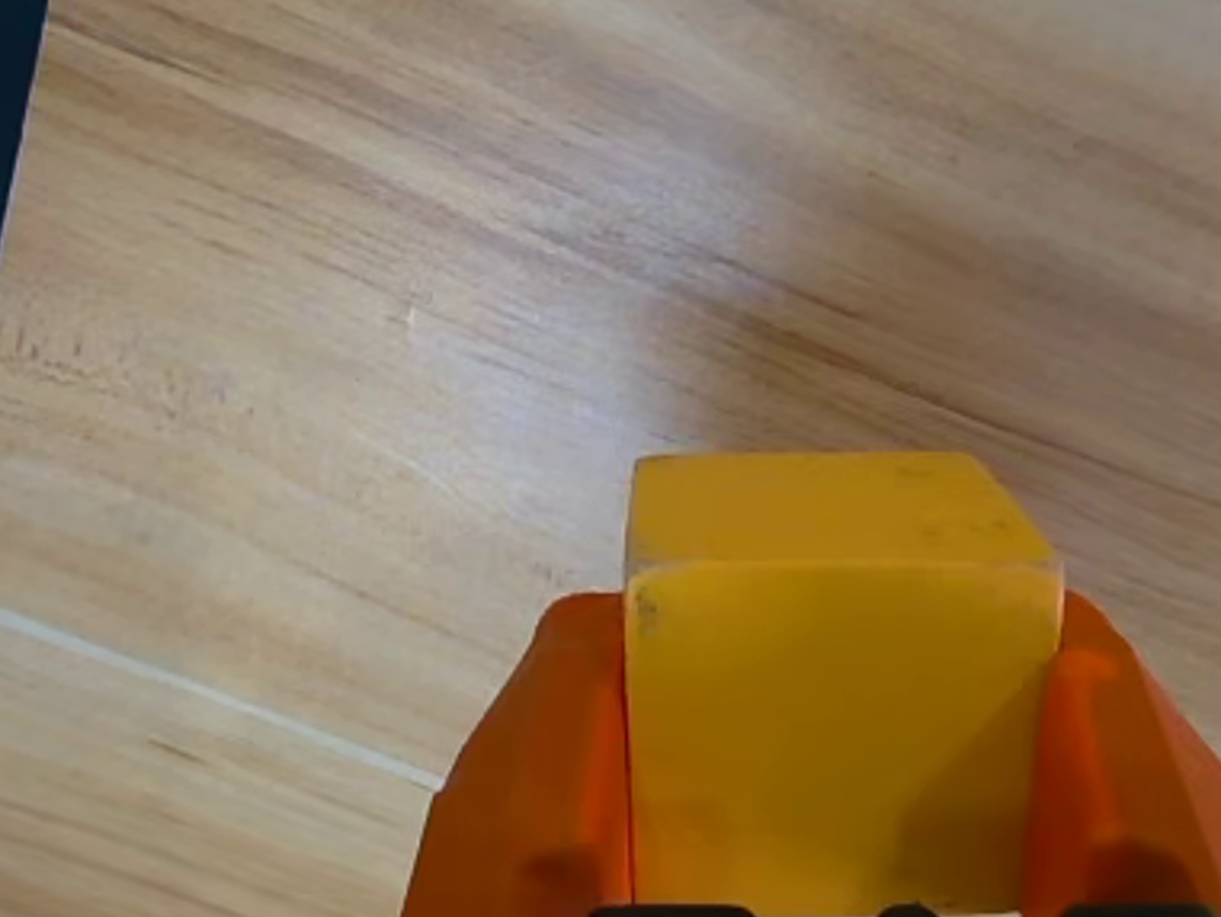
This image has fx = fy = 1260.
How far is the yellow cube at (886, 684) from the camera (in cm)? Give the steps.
Real size: about 4.1 cm
Edge pixels: (629, 684), (1039, 684)
Size in pixels = 1039 - 629 = 410 px
Distance = focal length * real size / size in pixels = 1260 * 4.1 / 410 = 12.6 cm
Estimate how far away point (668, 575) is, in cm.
11.8
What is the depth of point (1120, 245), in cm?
18.3
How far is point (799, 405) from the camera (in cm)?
19.3
